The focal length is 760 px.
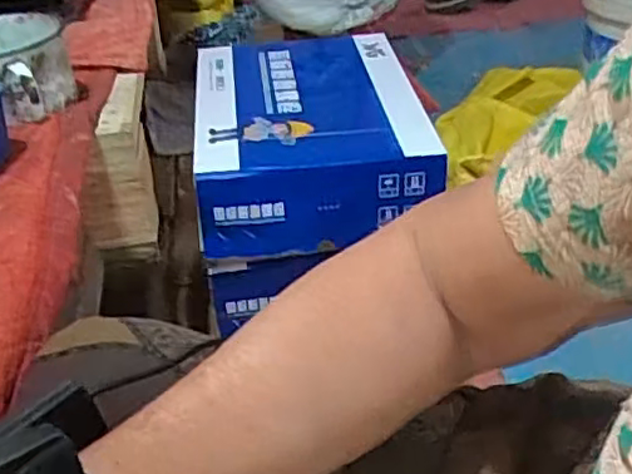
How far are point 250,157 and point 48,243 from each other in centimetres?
32.8

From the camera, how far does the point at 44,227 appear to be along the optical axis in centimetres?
61.3

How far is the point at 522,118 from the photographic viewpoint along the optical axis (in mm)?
1648

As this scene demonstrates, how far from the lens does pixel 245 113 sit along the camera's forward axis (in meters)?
0.965

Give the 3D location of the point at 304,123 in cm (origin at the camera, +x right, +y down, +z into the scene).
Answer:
(-1.5, -13.9, 93.3)

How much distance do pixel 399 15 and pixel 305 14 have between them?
65.5cm

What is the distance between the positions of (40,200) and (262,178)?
0.284 meters

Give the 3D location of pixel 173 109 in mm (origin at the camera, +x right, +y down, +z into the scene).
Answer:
(-353, -316, 1888)

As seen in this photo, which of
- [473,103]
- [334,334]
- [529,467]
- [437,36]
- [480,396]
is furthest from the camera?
[437,36]

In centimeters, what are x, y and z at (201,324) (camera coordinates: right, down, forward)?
(-20.6, 15.6, 136.1)

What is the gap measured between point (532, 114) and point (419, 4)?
81.8cm

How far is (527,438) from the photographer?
43.4 cm

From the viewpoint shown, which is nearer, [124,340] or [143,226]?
[124,340]

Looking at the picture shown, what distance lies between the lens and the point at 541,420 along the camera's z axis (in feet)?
1.473

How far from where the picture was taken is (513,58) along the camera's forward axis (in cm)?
199.3

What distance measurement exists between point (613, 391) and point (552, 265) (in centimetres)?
21.0

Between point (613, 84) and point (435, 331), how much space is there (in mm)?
143

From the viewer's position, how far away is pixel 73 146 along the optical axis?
724mm

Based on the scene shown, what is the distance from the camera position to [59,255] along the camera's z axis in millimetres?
598

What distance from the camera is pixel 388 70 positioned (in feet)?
3.594

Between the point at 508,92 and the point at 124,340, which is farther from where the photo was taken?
the point at 508,92

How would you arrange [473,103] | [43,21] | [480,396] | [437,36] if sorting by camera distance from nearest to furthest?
[480,396] → [43,21] → [473,103] → [437,36]

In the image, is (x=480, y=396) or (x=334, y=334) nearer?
(x=334, y=334)
